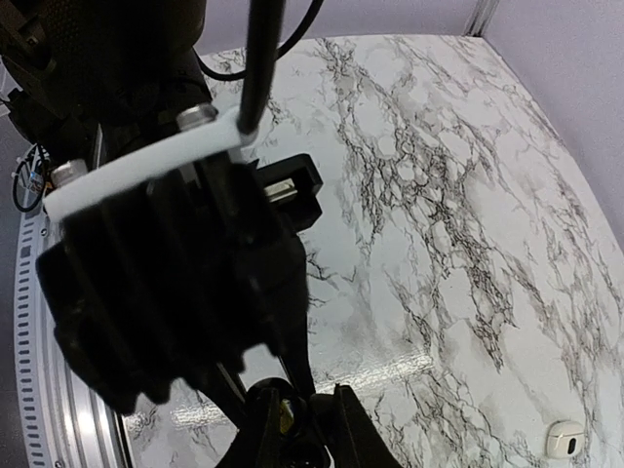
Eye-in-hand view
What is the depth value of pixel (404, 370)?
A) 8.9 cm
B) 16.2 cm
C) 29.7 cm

C

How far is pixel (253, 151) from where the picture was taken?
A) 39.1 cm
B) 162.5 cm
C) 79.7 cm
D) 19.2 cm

A

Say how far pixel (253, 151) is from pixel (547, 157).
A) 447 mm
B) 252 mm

A

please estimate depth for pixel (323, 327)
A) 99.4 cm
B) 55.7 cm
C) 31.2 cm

C

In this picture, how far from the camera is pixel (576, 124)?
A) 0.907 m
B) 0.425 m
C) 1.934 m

B

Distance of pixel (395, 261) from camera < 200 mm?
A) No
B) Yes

A

